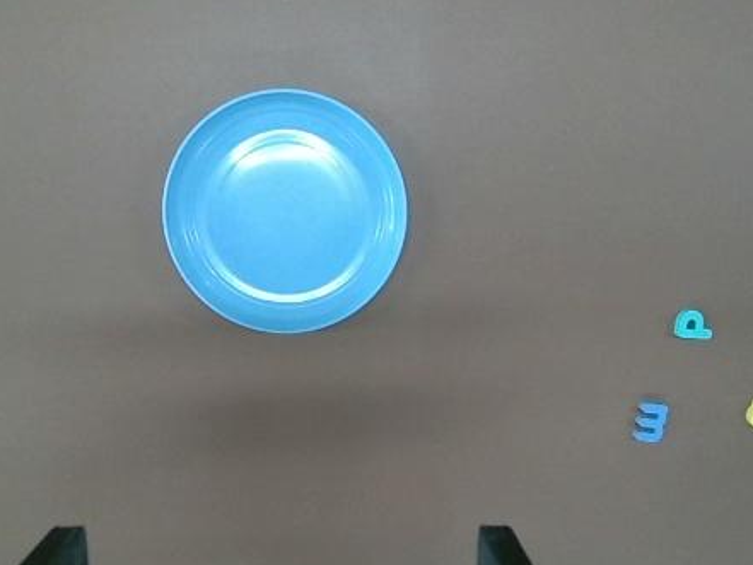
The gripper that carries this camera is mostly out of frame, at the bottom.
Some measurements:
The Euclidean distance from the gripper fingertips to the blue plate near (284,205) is 412 mm.
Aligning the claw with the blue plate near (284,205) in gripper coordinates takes 25 mm to the left and 99 mm up.
